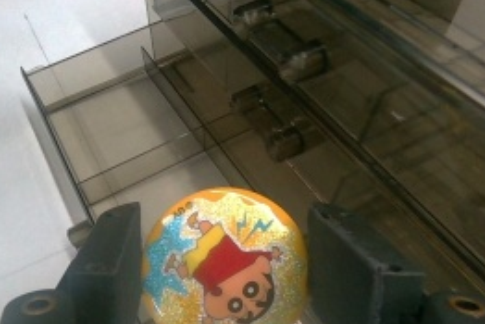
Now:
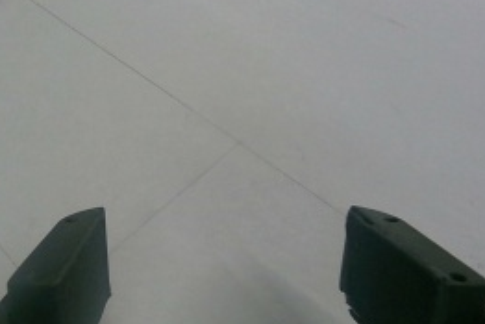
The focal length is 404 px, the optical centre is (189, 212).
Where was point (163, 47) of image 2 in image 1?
out of view
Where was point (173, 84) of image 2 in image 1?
out of view
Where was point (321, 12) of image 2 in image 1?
out of view
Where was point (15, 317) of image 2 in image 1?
on the gripper
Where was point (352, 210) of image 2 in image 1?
on the gripper
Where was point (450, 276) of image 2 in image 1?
on the gripper
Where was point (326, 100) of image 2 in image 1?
out of view
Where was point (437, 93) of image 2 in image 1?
out of view
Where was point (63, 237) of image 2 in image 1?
on the gripper
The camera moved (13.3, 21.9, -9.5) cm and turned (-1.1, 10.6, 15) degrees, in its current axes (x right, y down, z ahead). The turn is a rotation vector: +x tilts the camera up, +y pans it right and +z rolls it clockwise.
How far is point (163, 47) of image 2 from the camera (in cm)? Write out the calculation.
Match in image 1: out of view, so can't triangulate
Depth ≈ 19.2 cm
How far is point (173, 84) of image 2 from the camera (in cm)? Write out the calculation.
Match in image 1: out of view, so can't triangulate
Depth ≈ 17.9 cm
